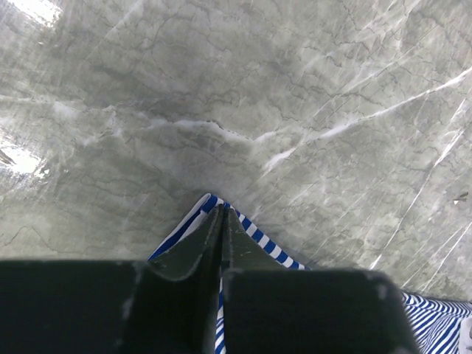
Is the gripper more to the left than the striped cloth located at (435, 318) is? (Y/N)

Y

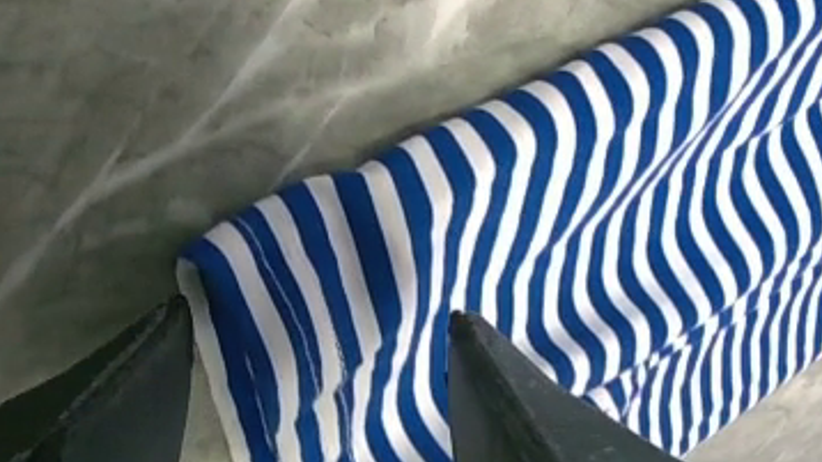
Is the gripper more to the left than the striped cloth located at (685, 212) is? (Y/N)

Y

